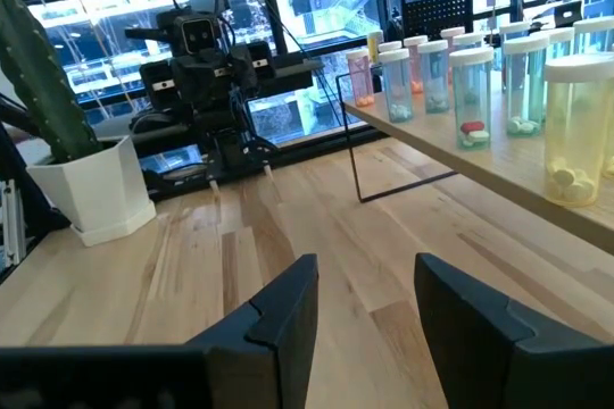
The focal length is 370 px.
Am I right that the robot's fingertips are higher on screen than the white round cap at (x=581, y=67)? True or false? false
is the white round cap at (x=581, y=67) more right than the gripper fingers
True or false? true
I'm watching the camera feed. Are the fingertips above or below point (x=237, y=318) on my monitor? above
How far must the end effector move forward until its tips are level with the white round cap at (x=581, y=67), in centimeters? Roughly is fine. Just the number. 5
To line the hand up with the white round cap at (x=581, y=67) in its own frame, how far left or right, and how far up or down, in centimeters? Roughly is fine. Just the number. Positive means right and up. [8, 6]
